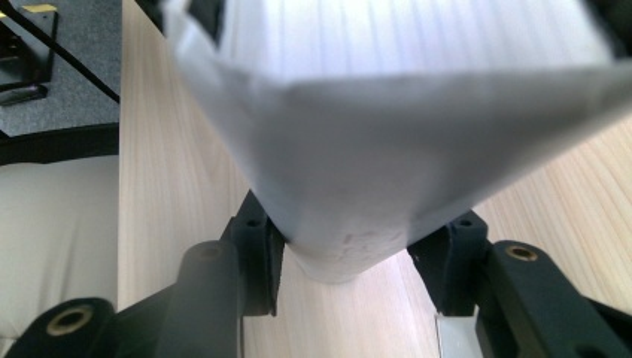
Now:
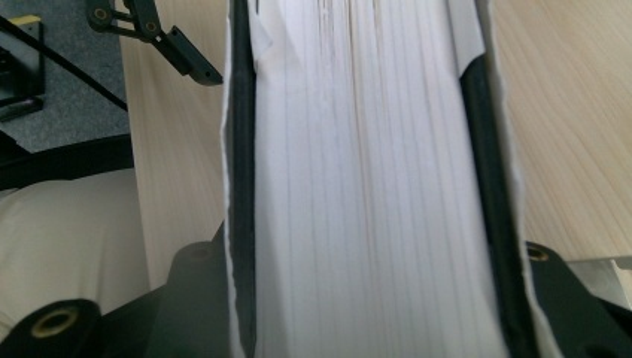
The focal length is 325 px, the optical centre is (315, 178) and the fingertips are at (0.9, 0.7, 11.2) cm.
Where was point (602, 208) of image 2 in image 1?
out of view
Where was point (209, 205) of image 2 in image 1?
[195, 207]
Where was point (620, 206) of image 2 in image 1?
out of view
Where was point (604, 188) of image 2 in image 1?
out of view
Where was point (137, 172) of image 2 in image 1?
[118, 160]
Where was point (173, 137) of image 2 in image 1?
[165, 129]
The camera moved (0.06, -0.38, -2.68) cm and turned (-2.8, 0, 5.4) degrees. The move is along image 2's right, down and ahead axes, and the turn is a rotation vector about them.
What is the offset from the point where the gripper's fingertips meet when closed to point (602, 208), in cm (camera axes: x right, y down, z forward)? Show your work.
Match in image 1: out of view, so can't triangulate
Depth by eye ≈ 25.1 cm
Right of the camera ≈ 22.4 cm
Down from the camera ≈ 2.3 cm
Offset = (right, down, depth) - fingertips = (22.4, 2.3, 25.1) - (0.9, 0.7, 11.2) = (21.5, 1.6, 13.9) cm
Is that point where the fingertips would close? no
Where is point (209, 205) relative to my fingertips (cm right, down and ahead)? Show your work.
Match in image 1: (195, 207)
Lens distortion: small
With the camera's turn undone = (195, 207) rotated by (2.8, 0, -5.4) degrees = (198, 202)
Disparity in x = 198 - 209 = -11 px
Pixels from centre = 198 - 315 = -117 px
Depth = (focal length * move right - pixels from centre * move ahead) / disparity = (325 * 0.06 - (-117) * (-2.68)) / (-11) = (19.5 - 313.56) / (-11) = -294.06 / (-11) = 26.7 cm
Right of the camera = (x - centre x) * depth / focal length = (209 - 315) * 26.7 / 325 = -8.7 cm
Down from the camera = (y - centre y) * depth / focal length = (205 - 178) * 26.7 / 325 = 2.2 cm
Offset = (right, down, depth) - fingertips = (-8.7, 2.2, 26.7) - (0.9, 0.7, 11.2) = (-9.6, 1.5, 15.5) cm
Is that point where the fingertips would close? no
